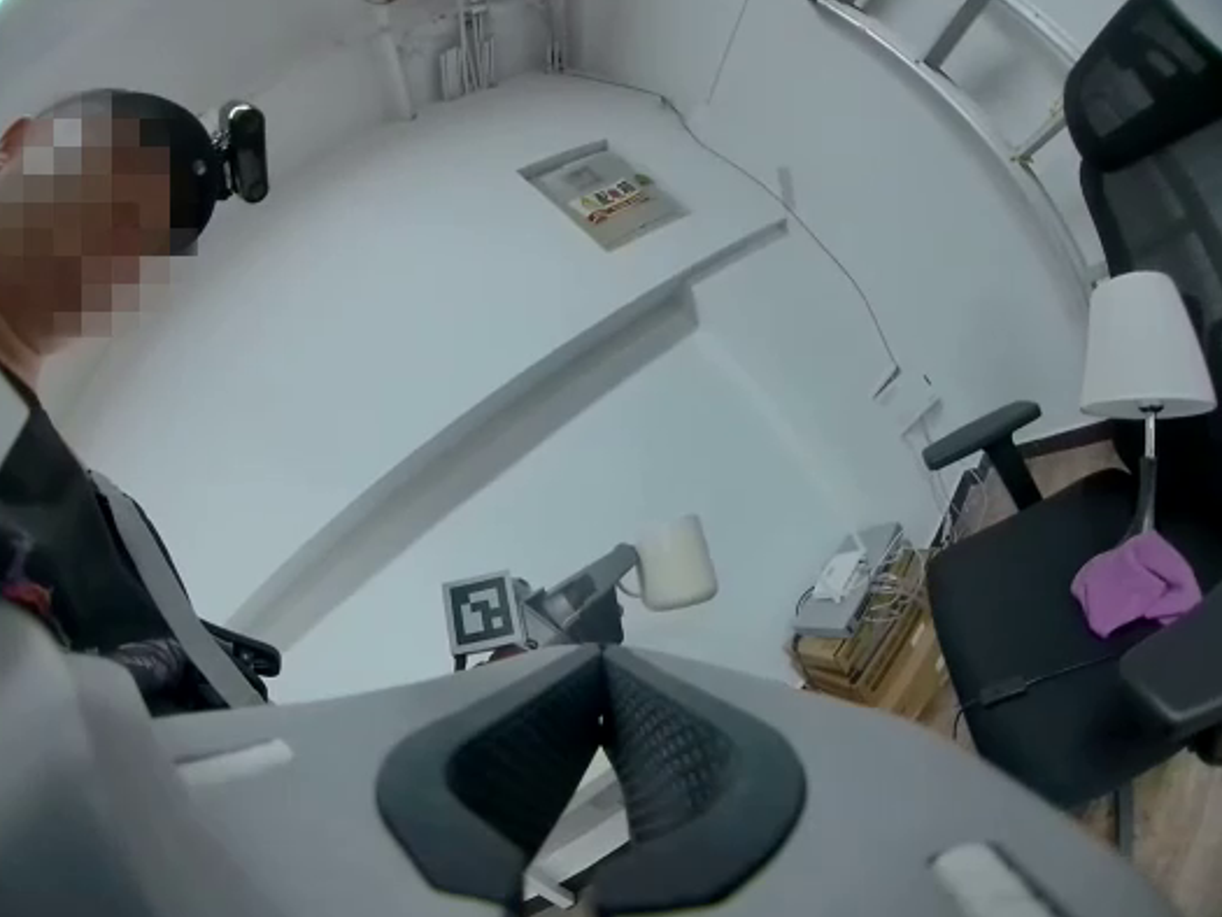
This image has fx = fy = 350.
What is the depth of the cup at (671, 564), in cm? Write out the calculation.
Physical span ≈ 8.7 cm
Endpoints: (661, 524), (682, 608)
Span in pixels = √((682 − 661)² + (608 − 524)²) = 87 px
Distance from the camera = focal length × physical span ÷ span in pixels = 350 × 8.7 ÷ 87 = 35.0 cm
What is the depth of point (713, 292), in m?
1.15
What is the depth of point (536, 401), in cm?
109.7
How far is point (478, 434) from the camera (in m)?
1.05
